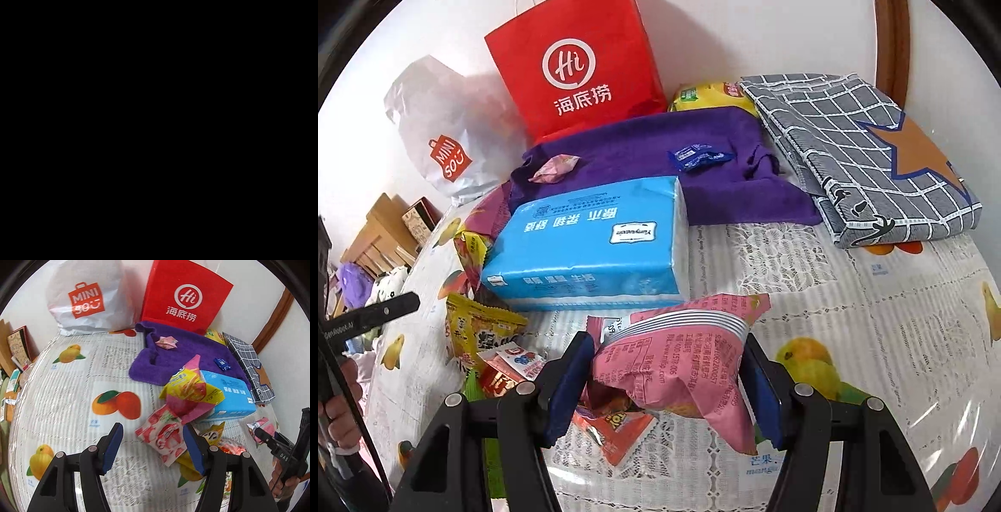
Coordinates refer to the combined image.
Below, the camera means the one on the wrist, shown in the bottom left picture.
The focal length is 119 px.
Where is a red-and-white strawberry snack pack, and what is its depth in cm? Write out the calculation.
Position in the image: (162, 436)
Edge pixels: (152, 448), (181, 419)
Size in the image = √((181 − 152)² + (448 − 419)²) = 41 px
Real size ≈ 5.6 cm
Distance from the camera = focal length × real size / size in the image = 119 × 5.6 / 41 = 16.3 cm
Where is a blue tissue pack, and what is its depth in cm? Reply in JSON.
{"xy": [228, 395], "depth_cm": 18.4}
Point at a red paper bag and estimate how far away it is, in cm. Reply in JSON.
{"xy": [184, 297], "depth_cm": 24.4}
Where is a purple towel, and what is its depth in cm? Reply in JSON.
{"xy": [184, 356], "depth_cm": 30.5}
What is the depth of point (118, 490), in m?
0.117
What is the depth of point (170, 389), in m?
0.173
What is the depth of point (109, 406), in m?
0.184
